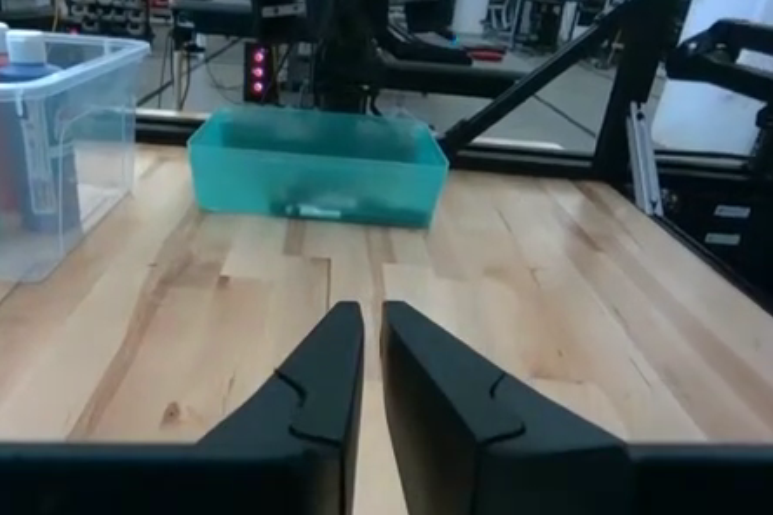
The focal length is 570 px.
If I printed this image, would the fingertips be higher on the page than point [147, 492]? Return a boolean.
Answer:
True
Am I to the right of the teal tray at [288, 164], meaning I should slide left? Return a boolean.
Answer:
True
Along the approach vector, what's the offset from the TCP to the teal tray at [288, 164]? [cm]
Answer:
43.3
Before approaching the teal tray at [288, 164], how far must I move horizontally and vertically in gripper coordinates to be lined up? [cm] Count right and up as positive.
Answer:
[-4.4, -7.5]
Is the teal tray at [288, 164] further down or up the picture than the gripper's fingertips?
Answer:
Up
